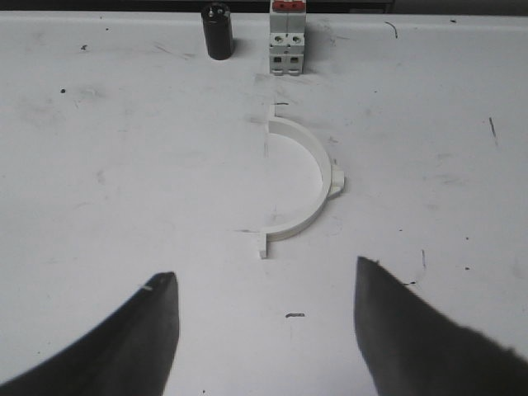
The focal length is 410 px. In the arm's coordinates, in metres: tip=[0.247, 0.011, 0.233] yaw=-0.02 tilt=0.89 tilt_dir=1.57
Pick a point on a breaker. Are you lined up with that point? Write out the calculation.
Breaker: at (281, 62)
Going straight down, the gripper lands at: (281, 380)
Gap right in the image ~ 0.011 m
Gap up in the image ~ 0.299 m
Image right, in the arm's axes = (cos(yaw), sin(yaw)) = (cos(-0.02), sin(-0.02)) = (1.000, -0.020)
Image up, in the arm's axes = (-sin(yaw), cos(yaw)) = (0.020, 1.000)
Move = gap right * image right + gap up * image up = 0.011 * (1.000, -0.020) + 0.299 * (0.020, 1.000) = (0.017, 0.299) m
Target = tip + move = (0.247, 0.011) + (0.017, 0.299) = (0.264, 0.310) m
Length of the move = sqrt(0.017**2 + 0.299**2) = 0.299 m
Lined up (within 0.02 m)? 0.299 >= 0.02, so no
